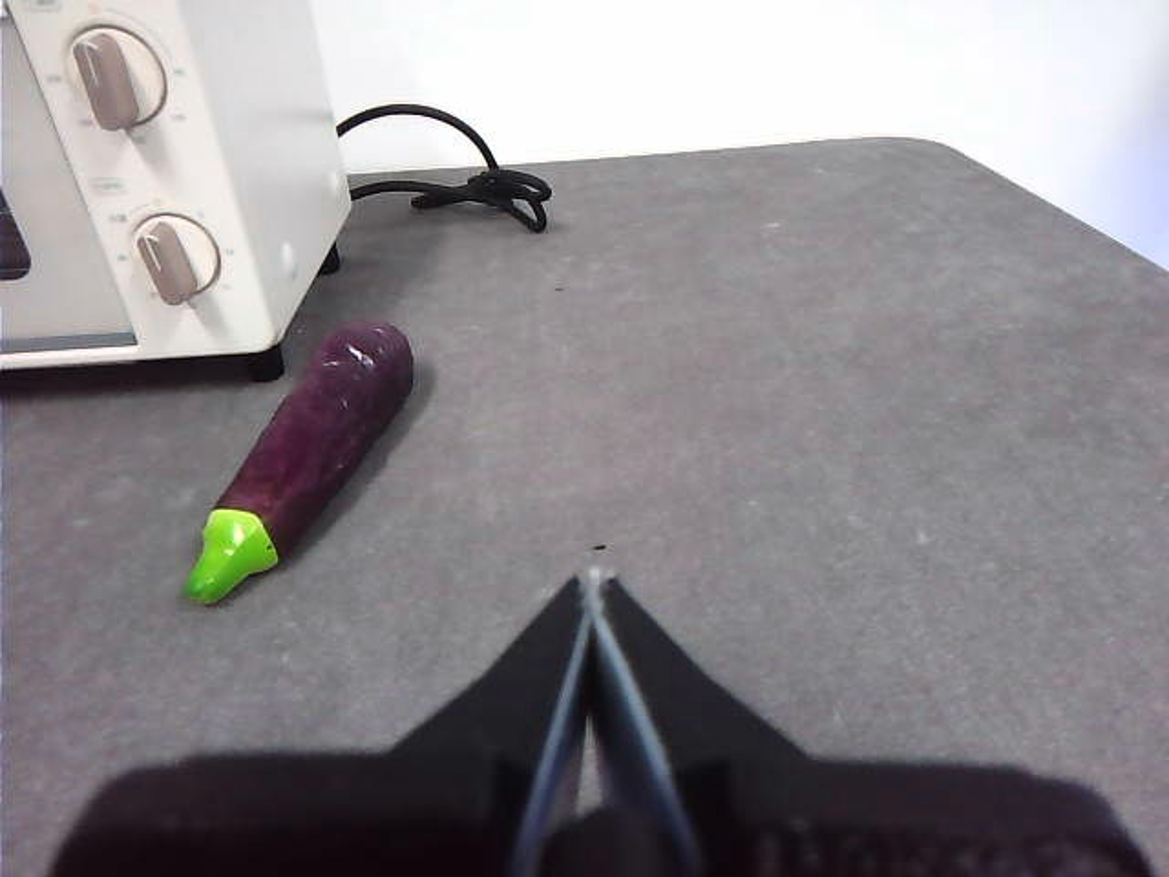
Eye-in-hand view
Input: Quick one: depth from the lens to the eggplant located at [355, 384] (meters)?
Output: 0.355m
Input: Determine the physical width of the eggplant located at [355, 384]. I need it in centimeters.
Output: 3.6cm
